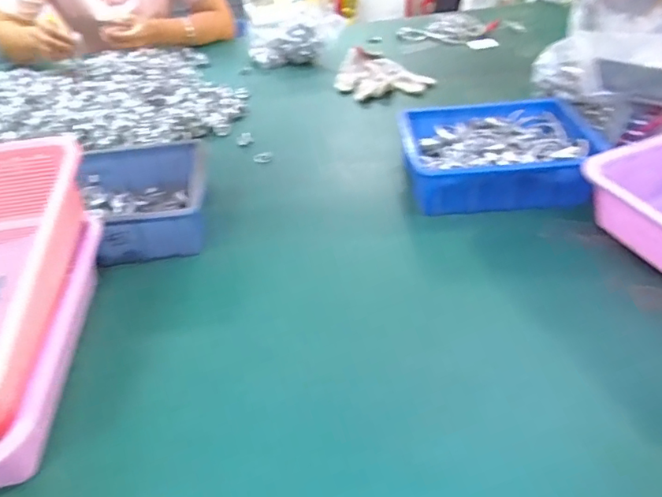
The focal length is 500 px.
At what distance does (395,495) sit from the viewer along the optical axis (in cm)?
44.7

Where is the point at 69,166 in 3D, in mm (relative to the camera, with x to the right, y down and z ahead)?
(-250, -78, 476)

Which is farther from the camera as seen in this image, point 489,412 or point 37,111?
point 37,111

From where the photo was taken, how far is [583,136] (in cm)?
64.6

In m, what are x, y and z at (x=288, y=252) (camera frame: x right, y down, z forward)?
(-0.053, 0.005, 0.615)

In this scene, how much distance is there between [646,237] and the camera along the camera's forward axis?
52.5 cm

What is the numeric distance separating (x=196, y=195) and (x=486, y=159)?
361 mm

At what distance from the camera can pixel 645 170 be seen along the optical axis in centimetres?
66.1

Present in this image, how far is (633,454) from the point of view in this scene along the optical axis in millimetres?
411

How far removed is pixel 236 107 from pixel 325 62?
0.260 m

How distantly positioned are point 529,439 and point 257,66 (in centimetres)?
88.2

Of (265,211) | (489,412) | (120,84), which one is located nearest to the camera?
(489,412)

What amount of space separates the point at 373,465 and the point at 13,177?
0.528 meters

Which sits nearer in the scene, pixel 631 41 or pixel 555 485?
pixel 555 485

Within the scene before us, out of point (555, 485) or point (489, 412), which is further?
point (489, 412)

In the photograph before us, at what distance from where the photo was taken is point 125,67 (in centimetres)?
96.5

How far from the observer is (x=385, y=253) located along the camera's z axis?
0.603 meters

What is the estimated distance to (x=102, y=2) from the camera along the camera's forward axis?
112.5 cm

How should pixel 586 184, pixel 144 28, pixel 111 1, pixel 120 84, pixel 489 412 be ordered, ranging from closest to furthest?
pixel 489 412 < pixel 586 184 < pixel 120 84 < pixel 144 28 < pixel 111 1

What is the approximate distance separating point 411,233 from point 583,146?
0.243 meters

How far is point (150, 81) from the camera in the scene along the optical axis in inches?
37.01

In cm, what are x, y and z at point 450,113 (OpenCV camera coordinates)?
(17.4, -19.7, 72.4)

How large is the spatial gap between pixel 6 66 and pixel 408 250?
102.9cm
